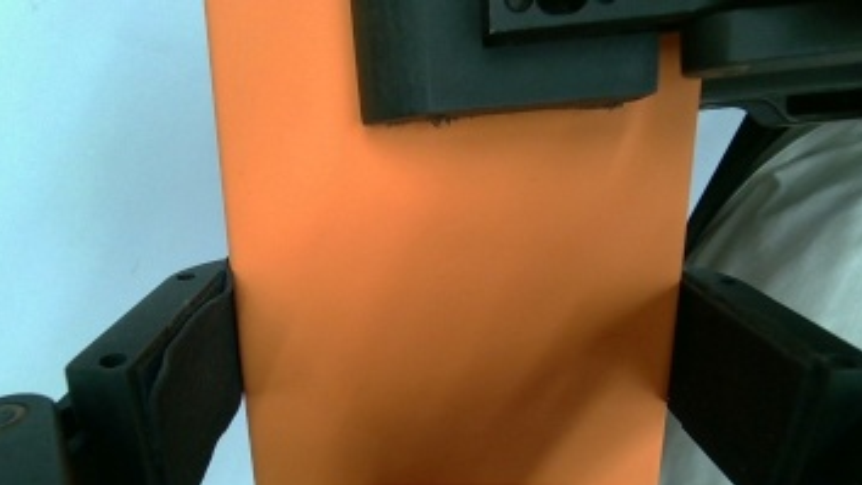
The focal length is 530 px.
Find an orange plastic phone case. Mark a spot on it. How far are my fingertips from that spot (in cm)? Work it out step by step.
Where the fingertips would meet: pixel (463, 302), depth ≈ 11.2 cm
Orange plastic phone case: pixel (456, 249), depth ≈ 8.0 cm
Forward = object depth - fingertip depth = 8.0 - 11.2 = -3.2 cm
Right of the fingertips ≈ -0.4 cm
Down from the fingertips ≈ -0.8 cm
Total distance = √(forward² + right² + down²) = √((-3.2)² + (-0.4)² + (-0.8)²) = 3.3 cm
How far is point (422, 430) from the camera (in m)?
0.086
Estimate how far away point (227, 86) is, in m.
0.076
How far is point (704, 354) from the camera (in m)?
0.078
